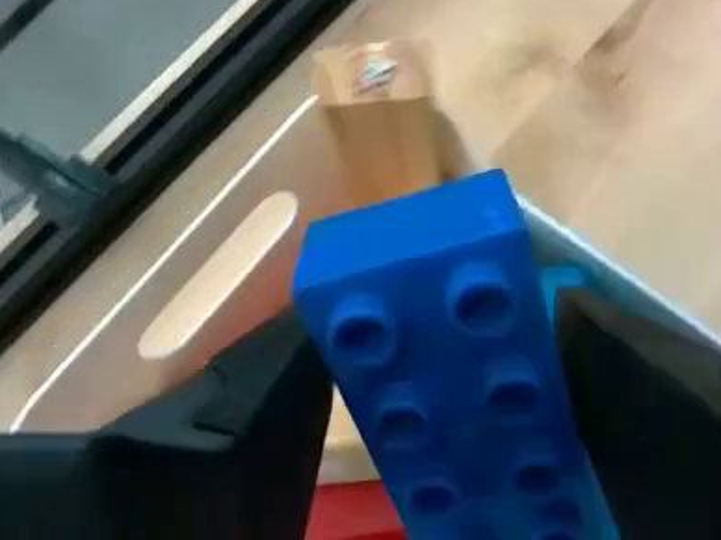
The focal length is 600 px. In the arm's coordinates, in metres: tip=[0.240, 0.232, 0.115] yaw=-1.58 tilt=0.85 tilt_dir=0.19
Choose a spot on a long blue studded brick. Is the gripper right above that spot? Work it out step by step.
Long blue studded brick: at (448, 359)
Spot straight below the gripper: (444, 315)
Error right in the image ≈ 0.003 m
Error up in the image ≈ -0.013 m
Image right, in the arm's axes = (cos(yaw), sin(yaw)) = (cos(-1.58), sin(-1.58)) = (-0.009, -1.000)
Image up, in the arm's axes = (-sin(yaw), cos(yaw)) = (1.000, -0.009)
Move = error right × image right + error up × image up = 0.003 × (-0.009, -1.000) + (-0.013) × (1.000, -0.009) = (-0.013, -0.003) m
Target = tip + move = (0.240, 0.232) + (-0.013, -0.003) = (0.227, 0.229) m
Distance to move = √((-0.013)² + (-0.003)²) = 0.013 m
Lined up (within 0.02 m)? 0.013 < 0.02, so yes
